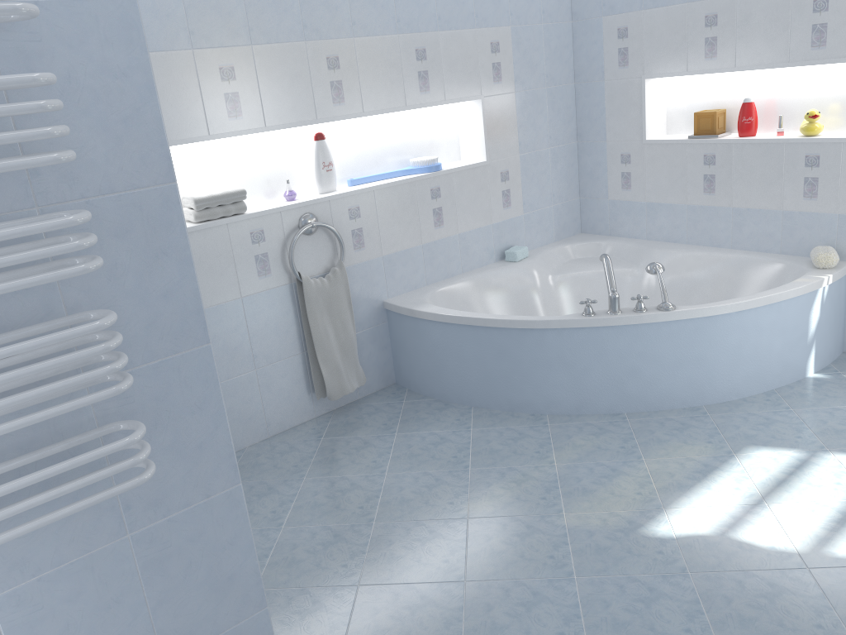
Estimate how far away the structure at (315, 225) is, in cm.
328.5
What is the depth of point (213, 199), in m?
3.03
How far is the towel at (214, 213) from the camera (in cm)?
307.0
